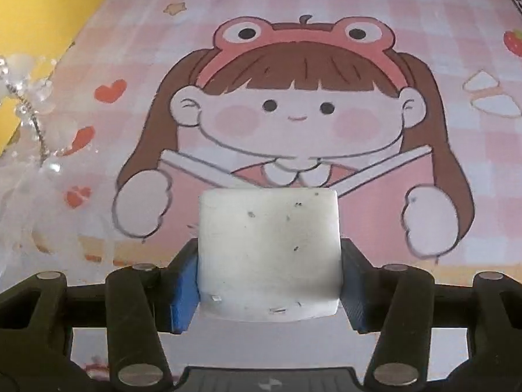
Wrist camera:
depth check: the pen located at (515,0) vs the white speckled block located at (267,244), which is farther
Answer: Looks like the pen.
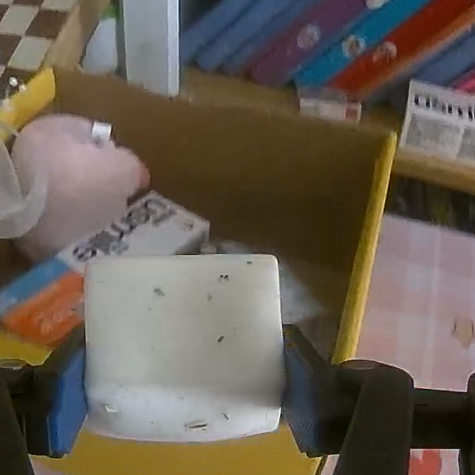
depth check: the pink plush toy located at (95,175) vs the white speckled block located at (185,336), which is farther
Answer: Looks like the pink plush toy.
